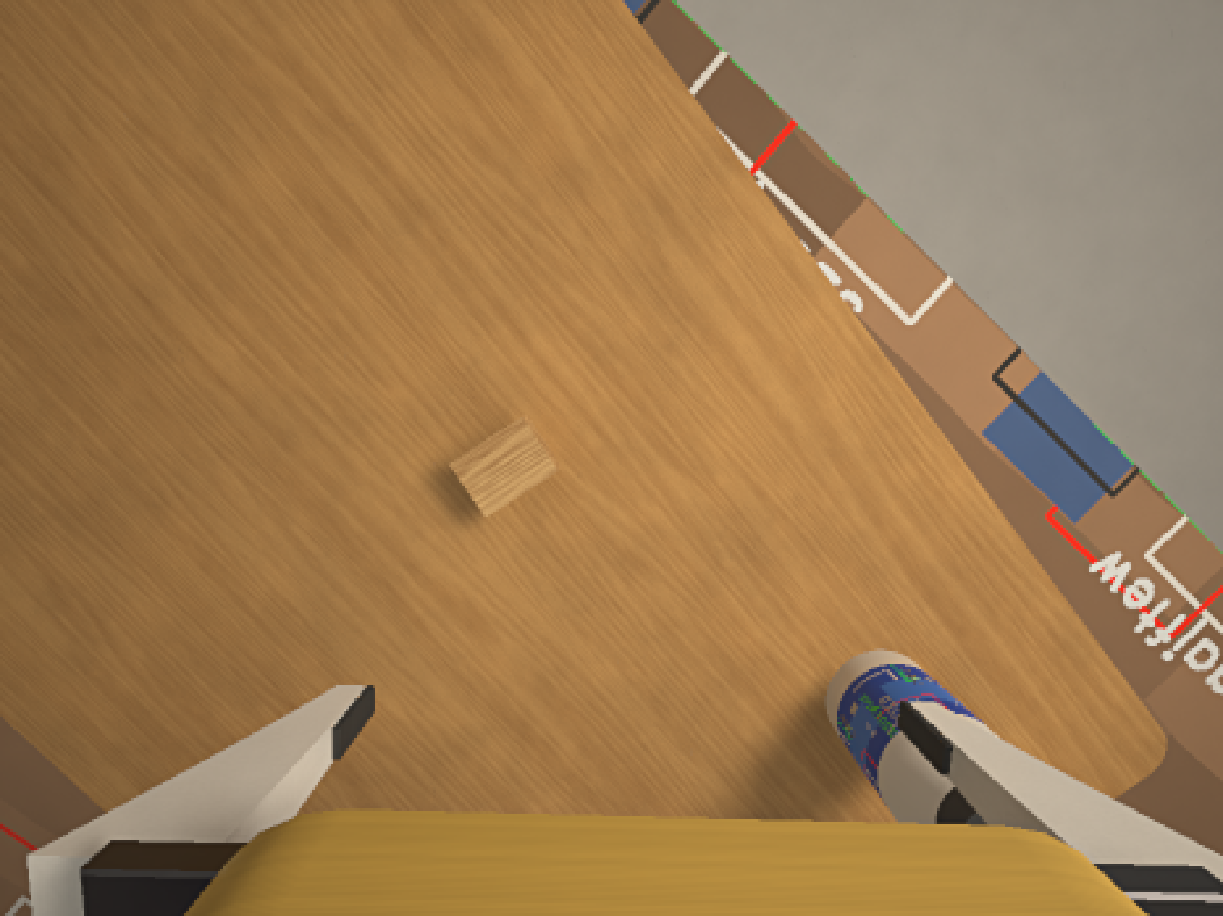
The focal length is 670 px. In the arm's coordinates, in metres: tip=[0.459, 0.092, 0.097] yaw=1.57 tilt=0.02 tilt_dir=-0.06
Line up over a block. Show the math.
Block: pixel (505, 465)
Going straight down, the gripper lands at: (620, 543)
Offset right in the picture ~ -0.047 m
Offset up in the picture ~ 0.033 m
Picture right, in the arm's axes = (cos(yaw), sin(yaw)) = (cos(1.57), sin(1.57)) = (0.001, 1.000)
Picture up, in the arm's axes = (-sin(yaw), cos(yaw)) = (-1.000, 0.001)
Move = offset right * picture right + offset up * picture up = -0.047 * (0.001, 1.000) + 0.033 * (-1.000, 0.001) = (-0.033, -0.047) m
New position = tip + move = (0.459, 0.092) + (-0.033, -0.047) = (0.426, 0.045) m
Distance to move = sqrt((-0.033)**2 + (-0.047)**2) = 0.057 m
Lined up to begin with (within 0.02 m)? 0.057 >= 0.02, so no
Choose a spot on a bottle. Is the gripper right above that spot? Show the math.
Bottle: pixel (883, 749)
Going straight down, the gripper lands at: (620, 543)
Offset right in the picture ~ 0.096 m
Offset up in the picture ~ -0.059 m
Picture right, in the arm's axes = (cos(yaw), sin(yaw)) = (cos(1.57), sin(1.57)) = (0.001, 1.000)
Picture up, in the arm's axes = (-sin(yaw), cos(yaw)) = (-1.000, 0.001)
Move = offset right * picture right + offset up * picture up = 0.096 * (0.001, 1.000) + (-0.059) * (-1.000, 0.001) = (0.059, 0.096) m
New position = tip + move = (0.459, 0.092) + (0.059, 0.096) = (0.518, 0.188) m
Distance to move = sqrt(0.059**2 + 0.096**2) = 0.113 m
Lined up (within 0.02 m)? 0.113 >= 0.02, so no
